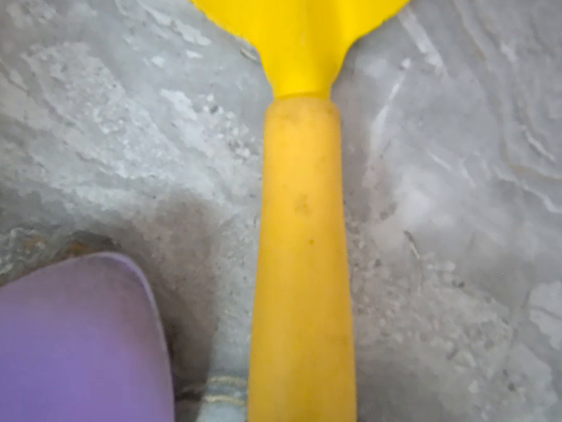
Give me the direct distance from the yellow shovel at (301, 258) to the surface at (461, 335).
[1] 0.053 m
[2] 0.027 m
1
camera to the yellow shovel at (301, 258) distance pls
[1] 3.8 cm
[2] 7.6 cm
2
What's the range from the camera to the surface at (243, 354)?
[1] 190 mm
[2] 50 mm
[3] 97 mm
3
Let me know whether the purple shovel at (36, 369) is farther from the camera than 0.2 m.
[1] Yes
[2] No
2
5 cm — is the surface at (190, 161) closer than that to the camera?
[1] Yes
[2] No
2
